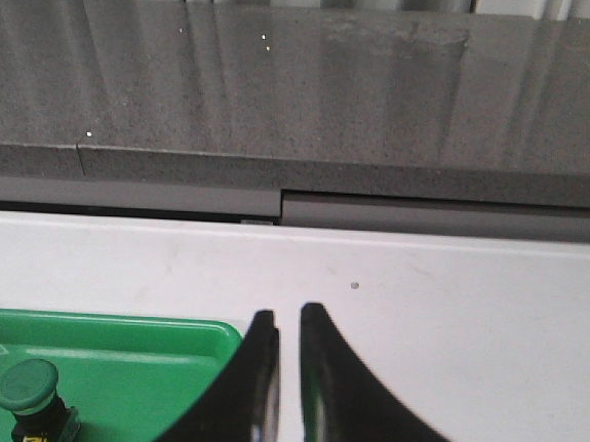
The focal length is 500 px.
Input: What is the distance between the camera and point 263,178? (Unit: centimetres) Format: JSON
Output: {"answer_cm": 56.2}
Input: Give me the depth of point 346,395. (Unit: centimetres) Format: JSON
Output: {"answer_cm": 7.7}
Input: distance camera point 313,40
(Unit: centimetres) Format: JSON
Output: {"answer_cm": 88.8}
Input: Compute the depth of point 245,162 in camera coordinates. (Unit: centimetres) Format: JSON
Output: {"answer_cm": 55.1}
Input: Is point 582,420 located more distant from the camera compared to point 551,311? Format: JSON
Output: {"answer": false}
